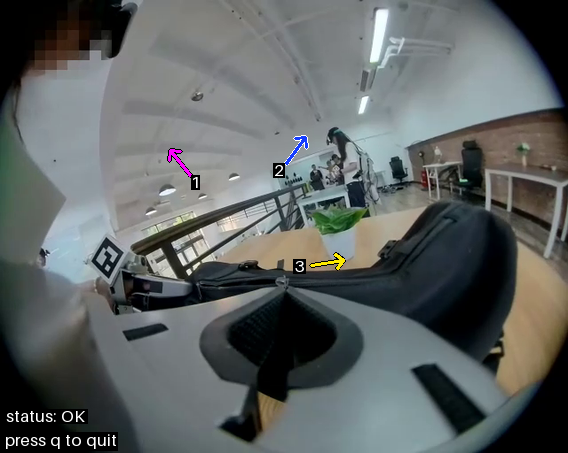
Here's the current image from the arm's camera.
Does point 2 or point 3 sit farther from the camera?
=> point 2
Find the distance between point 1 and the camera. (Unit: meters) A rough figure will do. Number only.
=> 3.2
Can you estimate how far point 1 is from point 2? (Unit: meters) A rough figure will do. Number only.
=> 5.2
